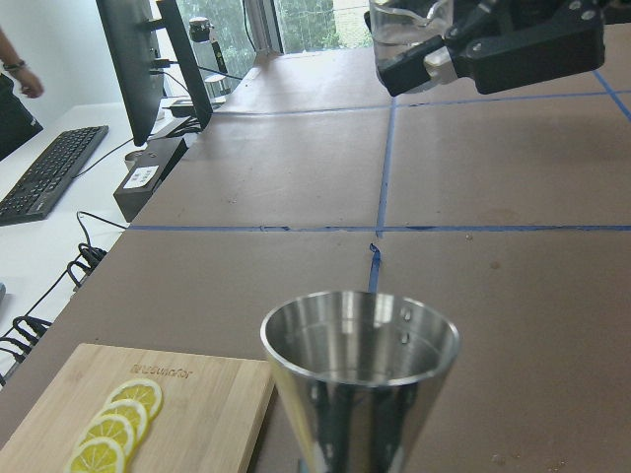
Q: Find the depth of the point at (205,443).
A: 406 mm from the camera.
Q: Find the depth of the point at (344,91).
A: 1035 mm from the camera.
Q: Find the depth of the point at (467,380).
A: 437 mm from the camera.
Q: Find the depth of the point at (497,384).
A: 429 mm from the camera.
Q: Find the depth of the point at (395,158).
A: 776 mm from the camera.
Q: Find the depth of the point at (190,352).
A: 513 mm from the camera.
